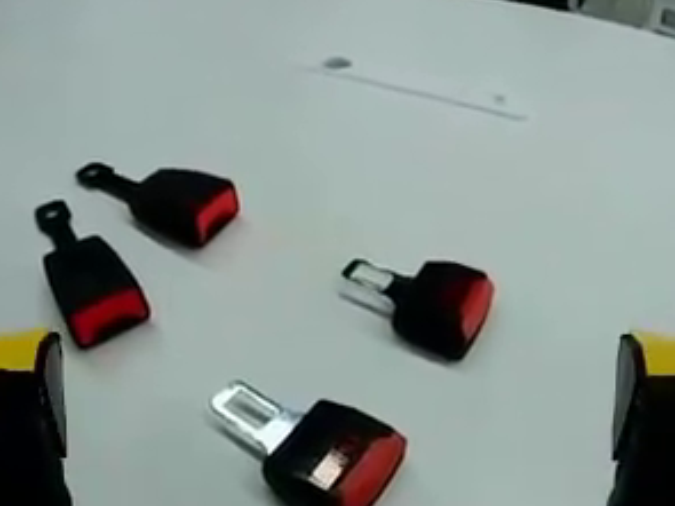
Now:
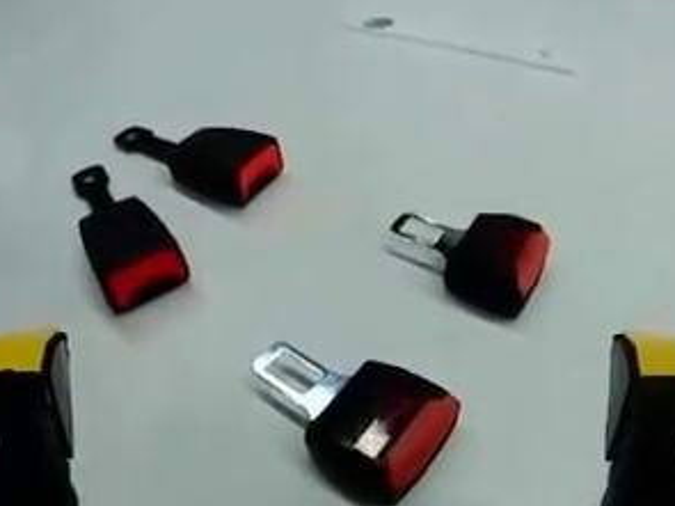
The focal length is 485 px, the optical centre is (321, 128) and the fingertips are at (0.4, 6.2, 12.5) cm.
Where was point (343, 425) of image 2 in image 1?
[298, 459]
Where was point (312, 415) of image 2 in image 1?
[268, 449]
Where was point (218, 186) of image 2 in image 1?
[177, 227]
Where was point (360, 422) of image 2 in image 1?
[314, 456]
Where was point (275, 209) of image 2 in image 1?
[232, 252]
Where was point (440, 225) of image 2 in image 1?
[389, 271]
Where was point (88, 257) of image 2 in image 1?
[52, 293]
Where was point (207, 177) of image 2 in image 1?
[166, 217]
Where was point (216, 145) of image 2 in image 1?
[175, 186]
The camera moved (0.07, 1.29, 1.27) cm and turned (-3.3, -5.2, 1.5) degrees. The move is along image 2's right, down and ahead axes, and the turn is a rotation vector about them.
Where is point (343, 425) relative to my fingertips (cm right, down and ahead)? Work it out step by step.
Same point in image 1: (298, 459)
Lens distortion: too large to triangulate
Depth ≈ 15.6 cm
Right of the camera ≈ 0.8 cm
Down from the camera ≈ 11.1 cm
Offset = (right, down, depth) - fingertips = (0.8, 11.1, 15.6) - (0.4, 6.2, 12.5) = (0.4, 4.9, 3.1) cm
Between the fingers? no
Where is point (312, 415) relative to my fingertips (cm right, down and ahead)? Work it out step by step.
Same point in image 1: (268, 449)
Lens distortion: too large to triangulate
Depth ≈ 18.0 cm
Right of the camera ≈ -0.4 cm
Down from the camera ≈ 12.2 cm
Offset = (right, down, depth) - fingertips = (-0.4, 12.2, 18.0) - (0.4, 6.2, 12.5) = (-0.8, 6.0, 5.5) cm
Between the fingers? no
